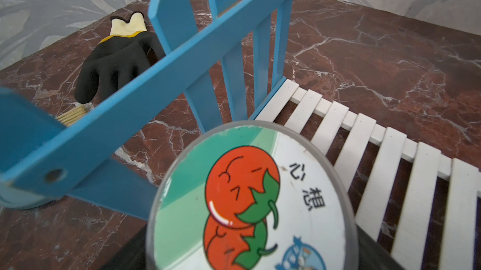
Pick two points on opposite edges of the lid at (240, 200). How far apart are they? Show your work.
Physical size ≈ 7.4 cm
Endpoints: (155, 200), (348, 200)
Apparent size = 348 - 155 = 193 px
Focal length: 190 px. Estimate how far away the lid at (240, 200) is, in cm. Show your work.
Distance = focal length * physical size / apparent size = 190 * 7.4 / 193 = 7.3 cm
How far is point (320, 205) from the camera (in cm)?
6.9
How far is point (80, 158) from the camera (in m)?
0.076
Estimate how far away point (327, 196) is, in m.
0.071
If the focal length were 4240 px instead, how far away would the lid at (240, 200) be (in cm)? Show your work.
Distance = focal length * physical size / apparent size = 4240 * 7.4 / 193 = 162.6 cm
